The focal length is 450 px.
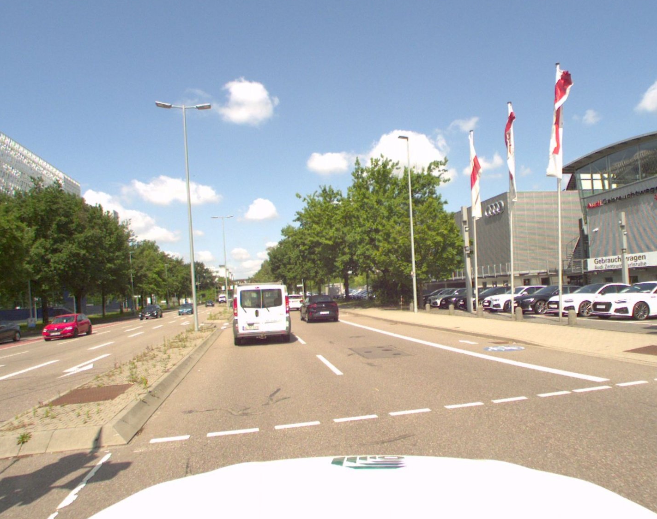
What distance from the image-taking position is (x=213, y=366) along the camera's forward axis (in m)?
10.3

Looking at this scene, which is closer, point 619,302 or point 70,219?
point 619,302

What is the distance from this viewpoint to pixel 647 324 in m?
12.8

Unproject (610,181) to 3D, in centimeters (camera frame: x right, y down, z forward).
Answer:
(2309, -632, 3525)

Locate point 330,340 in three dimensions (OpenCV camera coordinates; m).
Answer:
(0.13, 2.72, 15.04)

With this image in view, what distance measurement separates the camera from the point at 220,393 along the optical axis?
23.7 ft

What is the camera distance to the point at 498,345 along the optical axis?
445 inches

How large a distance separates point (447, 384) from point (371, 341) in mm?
7218

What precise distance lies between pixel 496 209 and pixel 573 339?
44.2 metres

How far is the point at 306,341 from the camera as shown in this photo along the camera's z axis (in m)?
15.1

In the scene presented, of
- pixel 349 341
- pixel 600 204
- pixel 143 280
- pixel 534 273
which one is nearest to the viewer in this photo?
pixel 349 341

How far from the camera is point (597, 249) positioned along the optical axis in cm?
3668

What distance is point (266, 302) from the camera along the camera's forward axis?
14.3 meters

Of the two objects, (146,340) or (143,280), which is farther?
(143,280)

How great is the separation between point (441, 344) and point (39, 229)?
5160 cm

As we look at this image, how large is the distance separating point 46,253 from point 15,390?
154ft

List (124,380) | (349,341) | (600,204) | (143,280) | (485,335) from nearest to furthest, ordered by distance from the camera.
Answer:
(124,380)
(485,335)
(349,341)
(600,204)
(143,280)

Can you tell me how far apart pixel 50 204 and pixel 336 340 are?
1894 inches

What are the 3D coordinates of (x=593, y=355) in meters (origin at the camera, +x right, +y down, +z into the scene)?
(5.43, 1.93, 8.63)

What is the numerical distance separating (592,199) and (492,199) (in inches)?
648

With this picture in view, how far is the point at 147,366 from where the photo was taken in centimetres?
936

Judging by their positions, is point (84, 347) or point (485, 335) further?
point (84, 347)

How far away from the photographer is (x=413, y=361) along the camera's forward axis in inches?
375
